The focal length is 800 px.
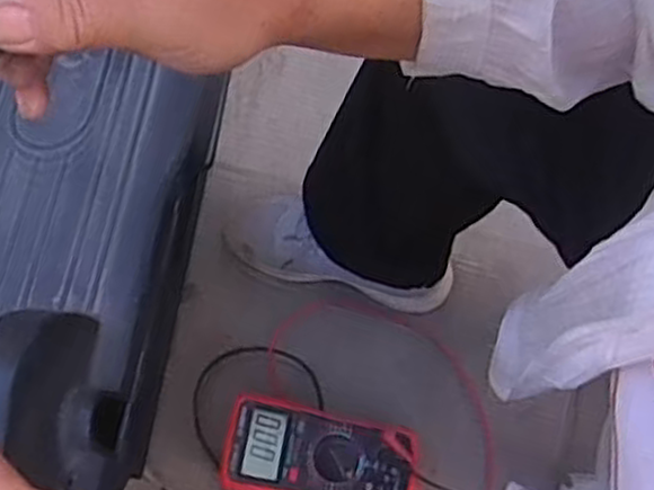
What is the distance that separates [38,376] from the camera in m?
0.558

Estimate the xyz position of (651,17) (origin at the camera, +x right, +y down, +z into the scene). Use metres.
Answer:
(0.145, -0.102, 0.365)

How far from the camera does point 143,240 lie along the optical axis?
639 mm

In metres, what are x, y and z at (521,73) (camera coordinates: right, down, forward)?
(0.091, -0.081, 0.379)

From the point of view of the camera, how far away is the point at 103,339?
598 mm

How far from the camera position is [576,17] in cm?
37.1

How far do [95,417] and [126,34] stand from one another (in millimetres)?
372

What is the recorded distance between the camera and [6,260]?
25.43 inches

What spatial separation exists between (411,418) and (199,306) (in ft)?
0.884

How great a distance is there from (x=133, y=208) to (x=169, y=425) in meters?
0.325

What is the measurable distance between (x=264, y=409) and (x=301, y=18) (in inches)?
22.66

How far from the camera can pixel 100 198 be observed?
2.155 feet

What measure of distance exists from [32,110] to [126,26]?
0.060 metres

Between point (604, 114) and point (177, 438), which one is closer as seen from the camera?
point (604, 114)

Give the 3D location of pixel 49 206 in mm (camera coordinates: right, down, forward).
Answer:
(-237, -33, 668)

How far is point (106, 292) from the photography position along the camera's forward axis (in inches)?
24.36

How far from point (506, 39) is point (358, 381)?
0.599 meters

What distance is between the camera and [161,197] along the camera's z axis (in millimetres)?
659

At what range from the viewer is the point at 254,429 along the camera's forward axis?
0.824m
